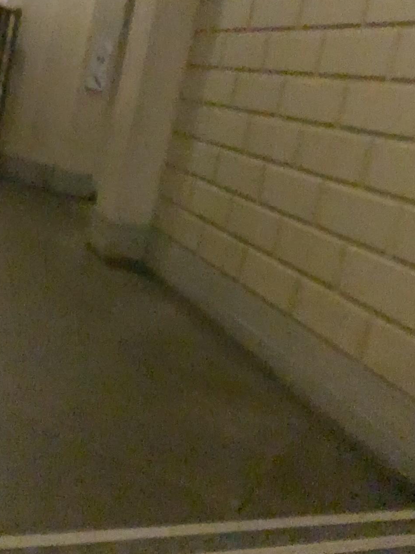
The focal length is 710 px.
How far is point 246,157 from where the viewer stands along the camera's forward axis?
4.66 metres

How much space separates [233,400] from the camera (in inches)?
145

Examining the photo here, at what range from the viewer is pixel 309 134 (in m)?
4.03

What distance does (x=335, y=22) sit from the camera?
153 inches

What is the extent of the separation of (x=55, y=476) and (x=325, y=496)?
41.8 inches

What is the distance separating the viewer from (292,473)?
305 centimetres

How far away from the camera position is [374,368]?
3406 mm

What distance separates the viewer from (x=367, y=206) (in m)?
3.53

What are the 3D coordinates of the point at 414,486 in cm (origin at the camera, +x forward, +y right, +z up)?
(302, 86, -86)

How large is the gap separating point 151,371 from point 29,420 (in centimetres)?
96

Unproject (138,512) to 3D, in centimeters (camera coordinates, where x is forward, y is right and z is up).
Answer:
(245, -23, -78)

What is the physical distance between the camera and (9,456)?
2.65m

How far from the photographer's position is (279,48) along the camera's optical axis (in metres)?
4.40

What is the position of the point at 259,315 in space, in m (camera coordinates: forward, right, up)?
(4.33, 0.32, -0.23)
